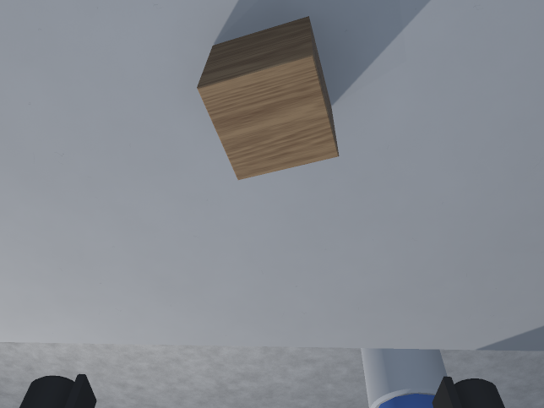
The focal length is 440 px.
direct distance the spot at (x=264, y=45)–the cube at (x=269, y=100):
3cm.
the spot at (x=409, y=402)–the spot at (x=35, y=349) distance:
166cm.
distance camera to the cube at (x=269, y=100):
21cm.
